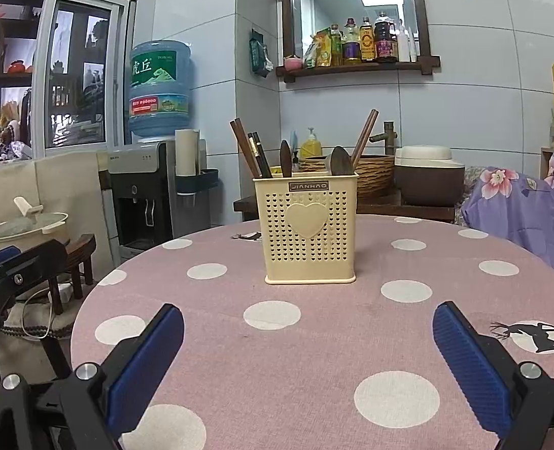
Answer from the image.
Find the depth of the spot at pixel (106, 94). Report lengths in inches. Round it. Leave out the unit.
45
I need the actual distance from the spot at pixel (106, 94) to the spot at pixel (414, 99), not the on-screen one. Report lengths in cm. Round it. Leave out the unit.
137
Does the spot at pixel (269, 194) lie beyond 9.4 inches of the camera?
yes
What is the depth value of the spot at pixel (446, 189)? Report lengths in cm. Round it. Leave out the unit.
85
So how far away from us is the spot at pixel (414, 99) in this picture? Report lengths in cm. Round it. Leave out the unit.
122
